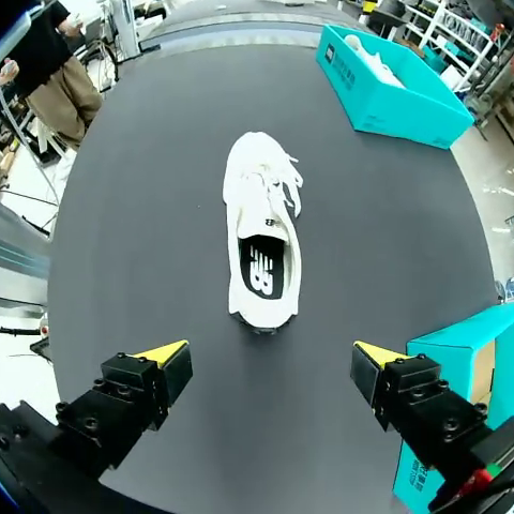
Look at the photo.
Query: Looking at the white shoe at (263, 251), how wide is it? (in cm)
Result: 7.3 cm.
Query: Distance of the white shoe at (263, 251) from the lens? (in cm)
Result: 28.5 cm.
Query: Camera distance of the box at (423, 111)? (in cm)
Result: 30.4 cm.
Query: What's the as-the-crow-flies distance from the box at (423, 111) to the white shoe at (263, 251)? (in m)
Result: 0.436 m.
